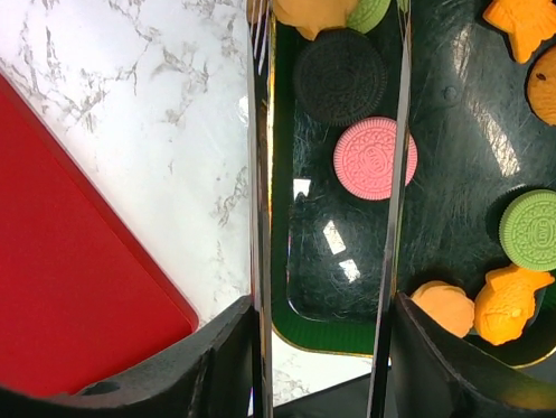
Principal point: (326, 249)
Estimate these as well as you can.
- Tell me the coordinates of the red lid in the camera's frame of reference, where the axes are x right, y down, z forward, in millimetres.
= (-169, -8, 269)
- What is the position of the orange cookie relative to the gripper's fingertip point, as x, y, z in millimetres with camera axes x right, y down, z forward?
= (-3, -126, 41)
